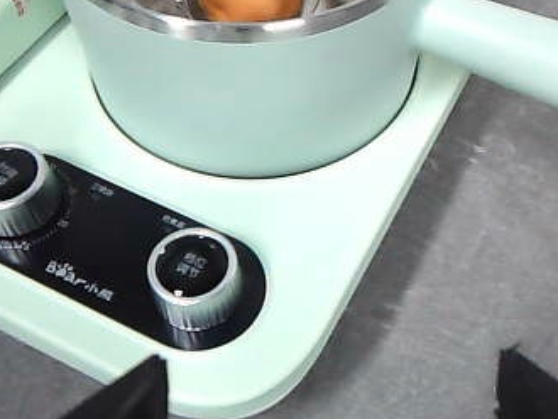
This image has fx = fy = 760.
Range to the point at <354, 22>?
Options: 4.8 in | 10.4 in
10.4 in
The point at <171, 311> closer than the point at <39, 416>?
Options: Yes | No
Yes
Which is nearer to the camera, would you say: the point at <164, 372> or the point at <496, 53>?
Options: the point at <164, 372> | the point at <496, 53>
the point at <164, 372>
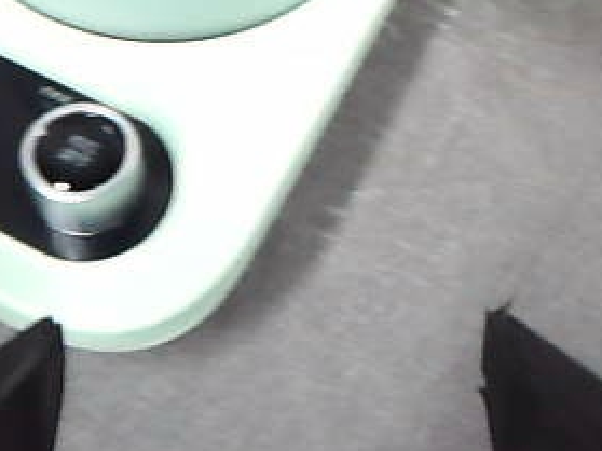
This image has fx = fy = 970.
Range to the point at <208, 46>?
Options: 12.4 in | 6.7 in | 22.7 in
12.4 in
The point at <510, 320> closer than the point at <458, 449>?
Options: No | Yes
Yes
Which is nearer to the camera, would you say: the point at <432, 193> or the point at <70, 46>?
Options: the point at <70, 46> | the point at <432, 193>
the point at <70, 46>
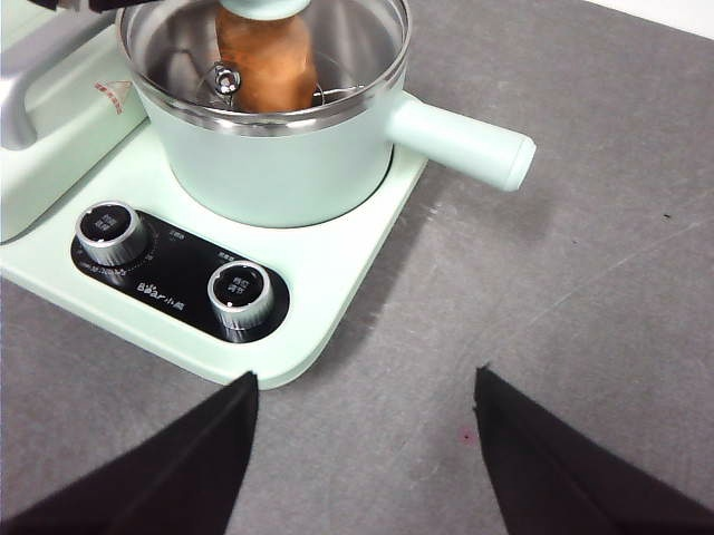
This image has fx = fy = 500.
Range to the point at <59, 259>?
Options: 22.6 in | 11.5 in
11.5 in
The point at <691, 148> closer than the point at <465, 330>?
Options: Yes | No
No
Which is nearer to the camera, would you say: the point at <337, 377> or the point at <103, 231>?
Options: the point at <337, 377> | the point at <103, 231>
the point at <103, 231>
